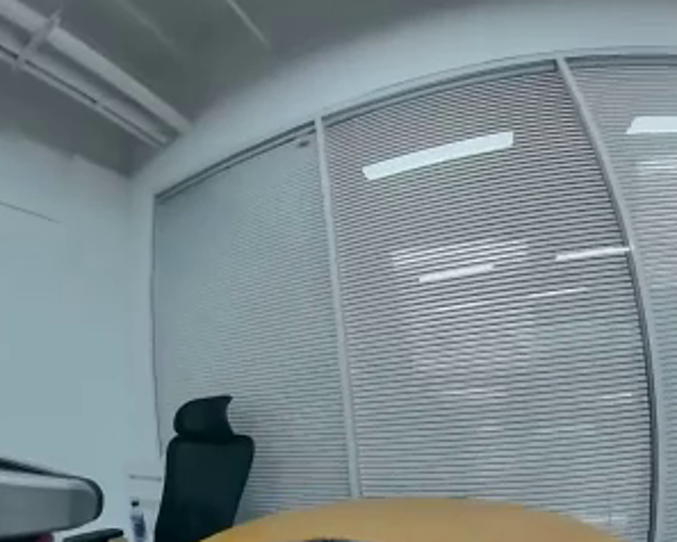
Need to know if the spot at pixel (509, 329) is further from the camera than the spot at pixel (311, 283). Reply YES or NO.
NO
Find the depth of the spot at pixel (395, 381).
about 1.20 m
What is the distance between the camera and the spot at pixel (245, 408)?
about 1.40 m
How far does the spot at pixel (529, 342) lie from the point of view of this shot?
about 1.07 m
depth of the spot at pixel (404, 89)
about 1.54 m
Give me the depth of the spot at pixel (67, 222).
about 1.69 m
